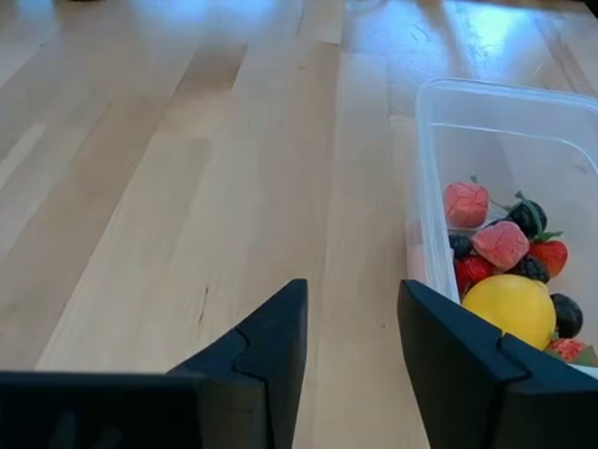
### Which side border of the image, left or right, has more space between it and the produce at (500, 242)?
Left

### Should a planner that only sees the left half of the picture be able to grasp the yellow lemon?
No

